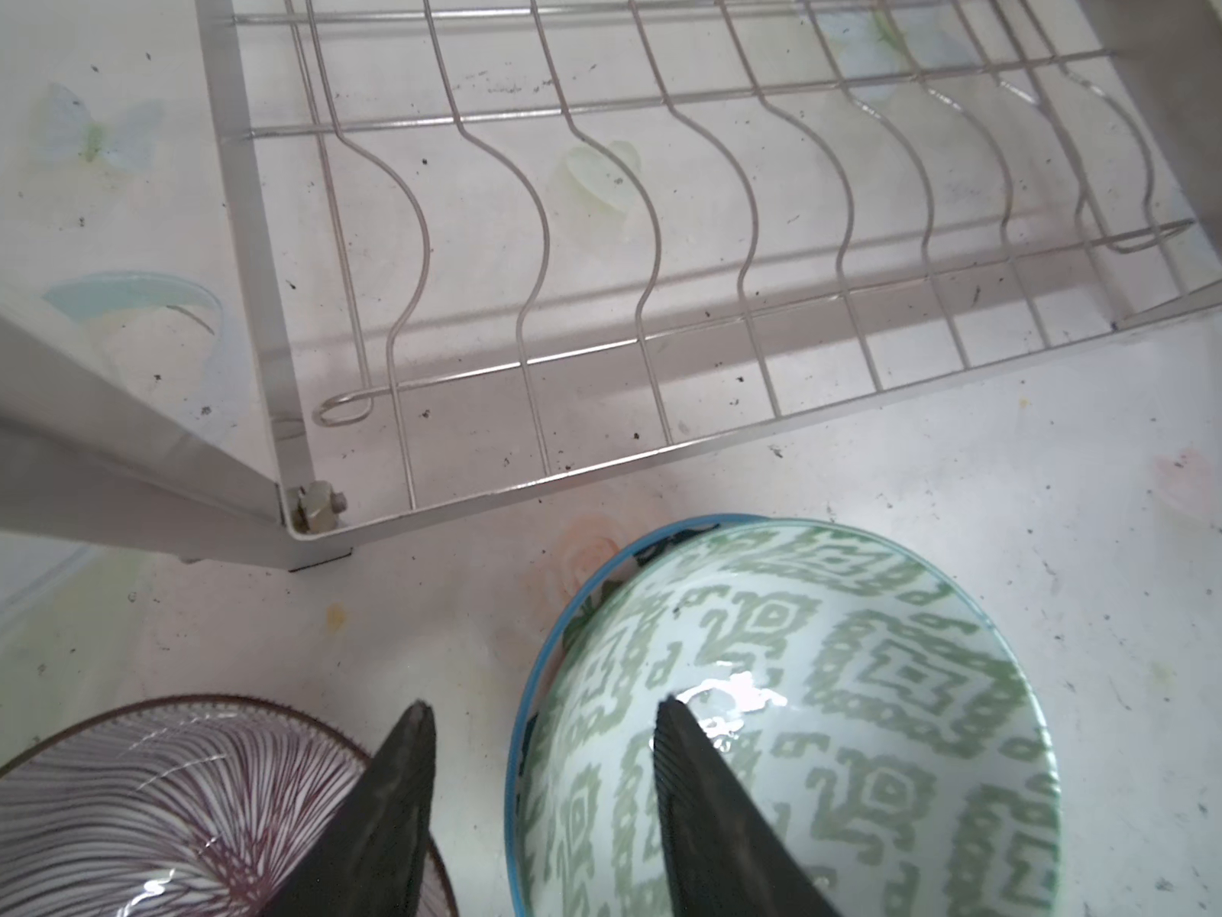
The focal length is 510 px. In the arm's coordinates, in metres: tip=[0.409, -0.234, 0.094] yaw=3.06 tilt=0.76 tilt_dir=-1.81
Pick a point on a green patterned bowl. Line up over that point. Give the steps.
Green patterned bowl: pixel (844, 673)
Going straight down, the gripper lands at: (531, 720)
Error right in the image ≈ 0.095 m
Error up in the image ≈ 0.003 m
Image right, in the arm's axes = (cos(yaw), sin(yaw)) = (cos(3.06), sin(3.06)) = (-0.997, 0.082)
Image up, in the arm's axes = (-sin(yaw), cos(yaw)) = (-0.082, -0.997)
Move = error right * image right + error up * image up = 0.095 * (-0.997, 0.082) + 0.003 * (-0.082, -0.997) = (-0.095, 0.005) m
Target = tip + move = (0.409, -0.234) + (-0.095, 0.005) = (0.314, -0.229) m
Distance to move = sqrt((-0.095)^2 + 0.005^2) = 0.095 m
Lined up to begin with (within 0.02 m)? 0.095 >= 0.02, so no
